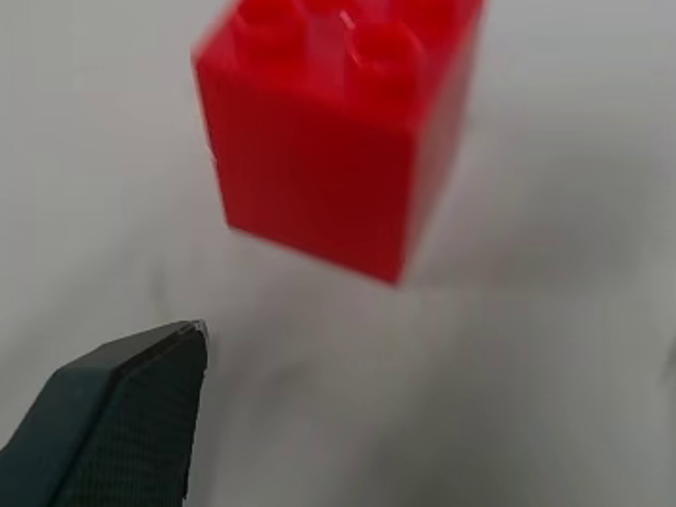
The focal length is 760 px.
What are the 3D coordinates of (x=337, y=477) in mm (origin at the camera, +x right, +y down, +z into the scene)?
(0, 29, 96)

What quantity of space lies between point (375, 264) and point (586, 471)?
0.133 feet

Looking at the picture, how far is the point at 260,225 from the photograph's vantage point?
11.4 cm

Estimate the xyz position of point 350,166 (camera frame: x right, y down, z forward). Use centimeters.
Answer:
(0.2, -1.1, 9.5)

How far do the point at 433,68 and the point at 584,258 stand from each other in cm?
4.2

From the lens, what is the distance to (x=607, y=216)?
0.116 m

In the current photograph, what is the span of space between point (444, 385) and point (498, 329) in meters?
0.012

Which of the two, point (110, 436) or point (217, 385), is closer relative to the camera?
point (110, 436)

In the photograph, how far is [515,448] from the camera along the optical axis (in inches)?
3.85

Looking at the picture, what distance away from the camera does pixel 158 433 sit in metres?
0.081

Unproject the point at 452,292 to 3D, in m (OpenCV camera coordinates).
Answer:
(0.017, 0.006, 0.110)

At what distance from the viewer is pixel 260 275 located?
112 mm

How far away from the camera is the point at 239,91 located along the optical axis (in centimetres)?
9.2

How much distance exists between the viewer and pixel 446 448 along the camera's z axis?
98mm

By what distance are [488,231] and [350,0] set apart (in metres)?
0.041

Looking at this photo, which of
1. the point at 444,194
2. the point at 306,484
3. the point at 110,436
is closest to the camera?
the point at 110,436

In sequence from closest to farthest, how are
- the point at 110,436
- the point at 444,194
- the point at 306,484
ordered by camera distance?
the point at 110,436 → the point at 306,484 → the point at 444,194

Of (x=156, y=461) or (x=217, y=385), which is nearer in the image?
(x=156, y=461)

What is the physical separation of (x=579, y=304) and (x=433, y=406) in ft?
0.089

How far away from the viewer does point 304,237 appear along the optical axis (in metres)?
0.112

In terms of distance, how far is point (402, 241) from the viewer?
0.103m
